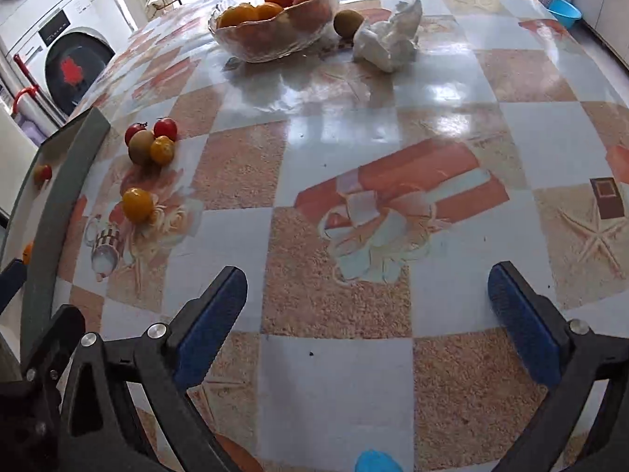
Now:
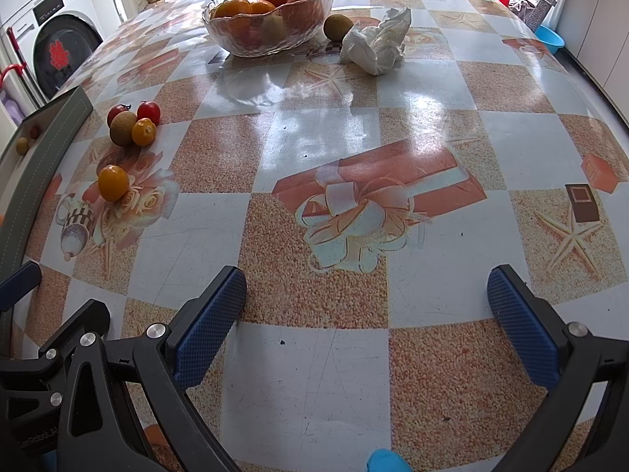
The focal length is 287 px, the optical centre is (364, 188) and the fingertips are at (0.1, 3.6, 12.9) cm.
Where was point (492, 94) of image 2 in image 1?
[512, 83]
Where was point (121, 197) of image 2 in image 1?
[147, 217]
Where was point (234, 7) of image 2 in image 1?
[239, 14]
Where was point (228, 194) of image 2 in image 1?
[250, 210]
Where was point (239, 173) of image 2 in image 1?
[259, 187]
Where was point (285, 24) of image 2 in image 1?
[293, 27]
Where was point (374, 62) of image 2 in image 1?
[387, 60]
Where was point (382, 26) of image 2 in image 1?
[393, 20]
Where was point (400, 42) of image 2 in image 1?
[413, 34]
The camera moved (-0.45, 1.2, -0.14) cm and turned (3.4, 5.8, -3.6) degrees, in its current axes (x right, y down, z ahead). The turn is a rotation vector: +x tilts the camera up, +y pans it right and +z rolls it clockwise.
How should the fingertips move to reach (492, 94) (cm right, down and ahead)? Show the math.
Same point in image 1: (512, 83)
Lens distortion: too large to triangulate
Depth: about 18.3 cm
Right of the camera: about 9.2 cm
Down from the camera: about -6.7 cm
From the fingertips = (right, down, depth) - fingertips = (9.2, -6.7, 18.3) - (0.1, 3.6, 12.9) = (9.1, -10.3, 5.4) cm
Between the fingers? no
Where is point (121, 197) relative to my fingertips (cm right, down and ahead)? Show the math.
Same point in image 1: (147, 217)
Lens distortion: too large to triangulate
Depth: about 13.6 cm
Right of the camera: about -15.8 cm
Down from the camera: about 0.6 cm
From the fingertips = (right, down, depth) - fingertips = (-15.8, 0.6, 13.6) - (0.1, 3.6, 12.9) = (-15.9, -3.0, 0.7) cm
Between the fingers? no
